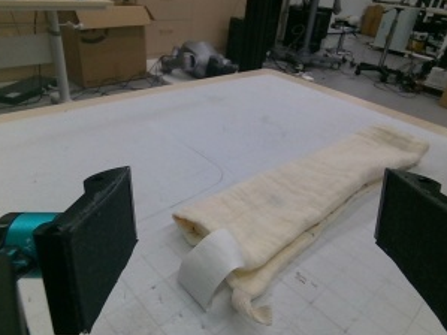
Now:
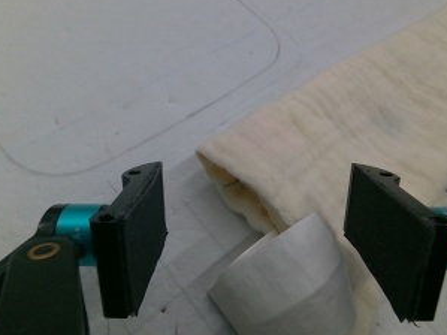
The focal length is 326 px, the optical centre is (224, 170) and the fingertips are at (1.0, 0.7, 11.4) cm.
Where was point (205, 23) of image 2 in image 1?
[181, 165]
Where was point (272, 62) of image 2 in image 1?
[218, 181]
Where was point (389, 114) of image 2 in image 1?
[276, 198]
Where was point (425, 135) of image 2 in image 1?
[294, 205]
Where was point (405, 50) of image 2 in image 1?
[287, 169]
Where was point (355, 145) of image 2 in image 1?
[256, 212]
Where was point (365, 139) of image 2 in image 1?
[262, 209]
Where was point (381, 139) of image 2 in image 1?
[272, 209]
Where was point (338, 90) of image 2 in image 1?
[249, 188]
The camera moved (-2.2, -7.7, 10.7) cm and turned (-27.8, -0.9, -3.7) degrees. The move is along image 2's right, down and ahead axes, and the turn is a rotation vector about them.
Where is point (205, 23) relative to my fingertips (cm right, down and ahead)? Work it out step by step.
In image 1: (181, 165)
Lens distortion: small
With the camera's turn undone = (181, 165) rotated by (27.8, 0.9, 3.7) degrees = (187, -11)
Disparity in y = -11 - 23 = -34 px
Pixels from centre = -11 - 170 = -181 px
Depth = (focal length · move down - pixels from centre · move ahead) / disparity = (326 · (-7.7) - (-181) · 10.7) / (-34) = (-2510.2 - (-1936.7)) / (-34) = -573.5 / (-34) = 16.9 cm
Right of the camera = (x - centre x) · depth / focal length = (205 - 224) · 16.9 / 326 = -1.0 cm
Down from the camera = (y - centre y) · depth / focal length = (23 - 170) · 16.9 / 326 = -7.6 cm
From the fingertips = (right, down, depth) - fingertips = (-1.0, -7.6, 16.9) - (1.0, 0.7, 11.4) = (-2.0, -8.3, 5.5) cm
Is that point where the fingertips would close? no
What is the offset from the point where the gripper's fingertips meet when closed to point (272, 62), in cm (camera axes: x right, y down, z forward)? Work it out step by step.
In image 1: (218, 181)
Lens distortion: small
With the camera's turn undone = (218, 181) rotated by (27.8, 0.9, 3.7) degrees = (228, 12)
Disparity in y = 12 - 62 = -50 px
Pixels from centre = 12 - 170 = -158 px
Depth = (focal length · move down - pixels from centre · move ahead) / disparity = (326 · (-7.7) - (-158) · 10.7) / (-50) = (-2510.2 - (-1690.6)) / (-50) = -819.6 / (-50) = 16.4 cm
Right of the camera = (x - centre x) · depth / focal length = (272 - 224) · 16.4 / 326 = 2.4 cm
Down from the camera = (y - centre y) · depth / focal length = (62 - 170) · 16.4 / 326 = -5.4 cm
From the fingertips = (right, down, depth) - fingertips = (2.4, -5.4, 16.4) - (1.0, 0.7, 11.4) = (1.4, -6.1, 5.0) cm
Is that point where the fingertips would close? no
